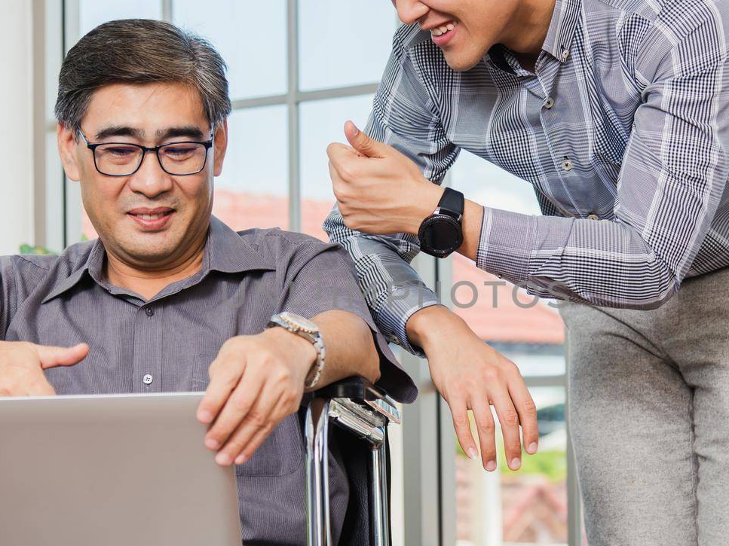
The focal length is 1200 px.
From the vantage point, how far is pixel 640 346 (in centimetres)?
174

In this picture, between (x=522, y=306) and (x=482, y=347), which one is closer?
(x=482, y=347)

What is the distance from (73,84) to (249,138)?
192 cm

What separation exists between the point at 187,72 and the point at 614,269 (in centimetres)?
70

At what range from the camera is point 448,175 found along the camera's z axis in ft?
10.8

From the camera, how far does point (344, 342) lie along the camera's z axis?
5.00 feet

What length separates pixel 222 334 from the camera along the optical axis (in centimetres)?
171

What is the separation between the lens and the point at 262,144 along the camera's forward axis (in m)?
3.67

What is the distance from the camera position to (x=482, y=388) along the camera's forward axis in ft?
4.99

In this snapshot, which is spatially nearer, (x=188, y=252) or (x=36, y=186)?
(x=188, y=252)

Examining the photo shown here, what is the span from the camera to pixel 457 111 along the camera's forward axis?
69.8 inches

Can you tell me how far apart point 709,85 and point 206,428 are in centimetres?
74

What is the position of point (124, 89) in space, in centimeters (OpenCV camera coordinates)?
(-35, -26, 175)

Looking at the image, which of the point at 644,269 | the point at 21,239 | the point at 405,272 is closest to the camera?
the point at 644,269

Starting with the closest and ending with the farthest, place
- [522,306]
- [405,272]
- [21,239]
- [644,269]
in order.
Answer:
[644,269] < [405,272] < [522,306] < [21,239]

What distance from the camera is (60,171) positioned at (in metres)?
4.15

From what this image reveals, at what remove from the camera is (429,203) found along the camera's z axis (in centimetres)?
147

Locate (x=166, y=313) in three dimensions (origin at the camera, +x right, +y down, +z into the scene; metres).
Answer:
(-0.28, 0.06, 1.74)

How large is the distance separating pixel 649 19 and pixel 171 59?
68cm

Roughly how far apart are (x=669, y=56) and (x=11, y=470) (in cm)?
91

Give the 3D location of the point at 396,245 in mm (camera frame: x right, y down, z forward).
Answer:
(49, -42, 1812)

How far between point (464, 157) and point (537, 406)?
2.31ft

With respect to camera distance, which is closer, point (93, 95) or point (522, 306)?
point (93, 95)
